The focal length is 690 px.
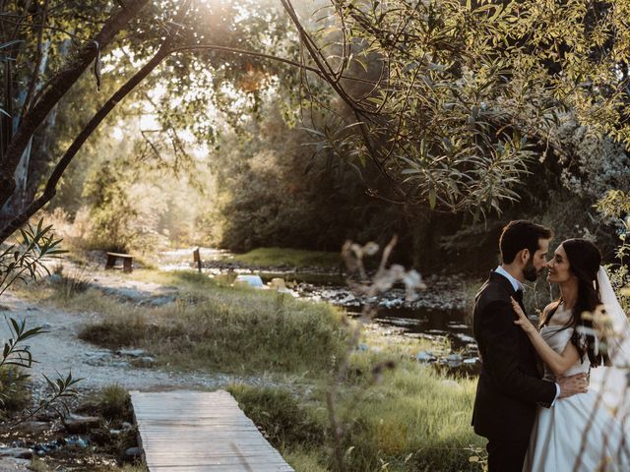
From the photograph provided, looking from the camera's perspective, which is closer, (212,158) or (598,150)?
(598,150)

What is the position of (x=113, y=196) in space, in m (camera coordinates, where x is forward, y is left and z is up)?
(16.09, 4.70, 0.93)

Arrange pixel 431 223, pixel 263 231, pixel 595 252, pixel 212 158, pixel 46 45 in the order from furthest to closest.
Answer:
1. pixel 212 158
2. pixel 263 231
3. pixel 431 223
4. pixel 46 45
5. pixel 595 252

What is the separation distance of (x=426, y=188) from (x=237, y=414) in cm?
380

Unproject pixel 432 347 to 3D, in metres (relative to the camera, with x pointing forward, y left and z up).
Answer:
(12.71, -2.17, -2.06)

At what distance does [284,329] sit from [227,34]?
5214 mm

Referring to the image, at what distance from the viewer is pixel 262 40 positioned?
1377 cm

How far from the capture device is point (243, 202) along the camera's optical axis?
130ft

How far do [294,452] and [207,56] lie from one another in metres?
7.63

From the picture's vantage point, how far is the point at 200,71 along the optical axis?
1202 cm

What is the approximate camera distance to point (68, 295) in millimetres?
13242

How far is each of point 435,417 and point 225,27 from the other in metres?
7.68

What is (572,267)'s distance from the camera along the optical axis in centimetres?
373

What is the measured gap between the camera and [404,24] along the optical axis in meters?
3.36

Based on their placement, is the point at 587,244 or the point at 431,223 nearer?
the point at 587,244

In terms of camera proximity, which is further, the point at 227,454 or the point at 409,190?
the point at 227,454

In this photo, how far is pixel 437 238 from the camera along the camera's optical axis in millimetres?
27234

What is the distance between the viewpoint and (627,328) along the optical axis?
12.9 feet

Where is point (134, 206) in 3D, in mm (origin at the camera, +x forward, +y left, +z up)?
(22969, 6014, 1000)

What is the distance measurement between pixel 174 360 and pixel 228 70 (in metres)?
5.07

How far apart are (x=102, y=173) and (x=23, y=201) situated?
321 centimetres

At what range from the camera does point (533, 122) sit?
11.6 ft

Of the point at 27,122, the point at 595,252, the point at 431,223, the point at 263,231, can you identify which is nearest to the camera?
the point at 27,122
